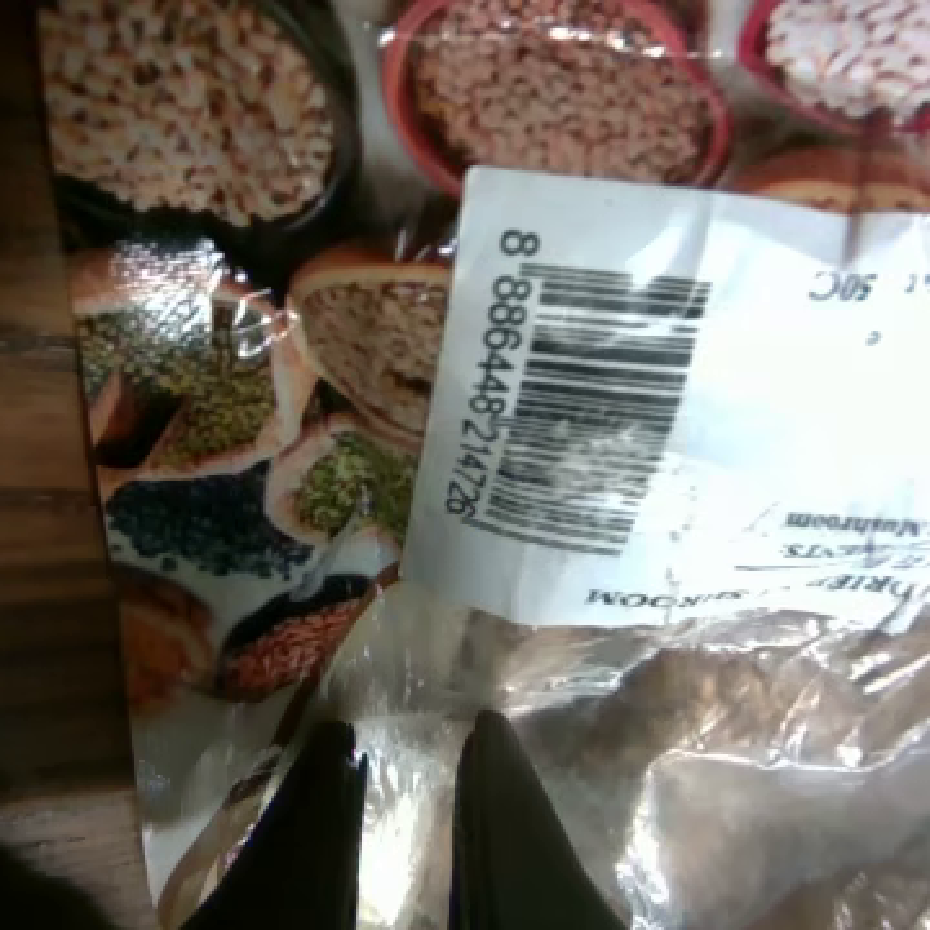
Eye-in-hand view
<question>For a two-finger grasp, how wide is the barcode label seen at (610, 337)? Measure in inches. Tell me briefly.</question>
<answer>The real width of the barcode label seen at (610, 337) is roughly 0.5 in.</answer>
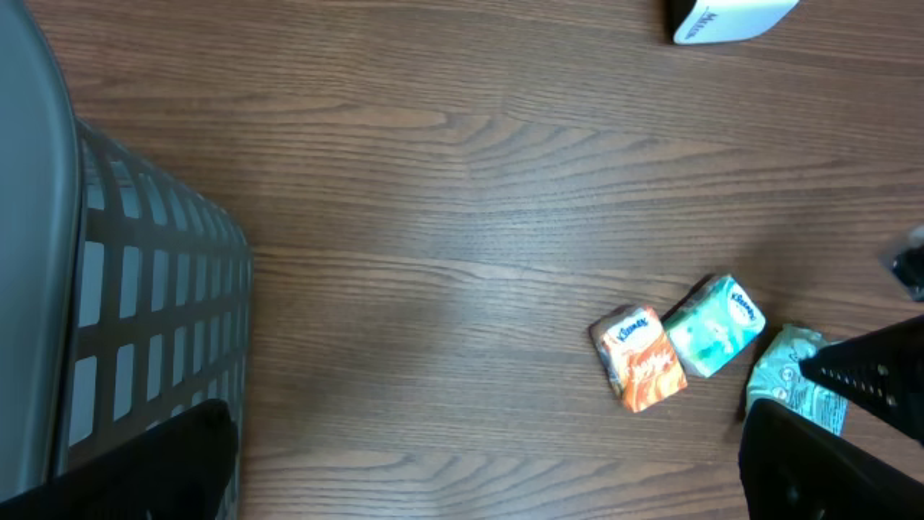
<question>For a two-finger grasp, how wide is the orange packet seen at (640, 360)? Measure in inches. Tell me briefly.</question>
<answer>The real width of the orange packet seen at (640, 360) is roughly 2.2 in.</answer>
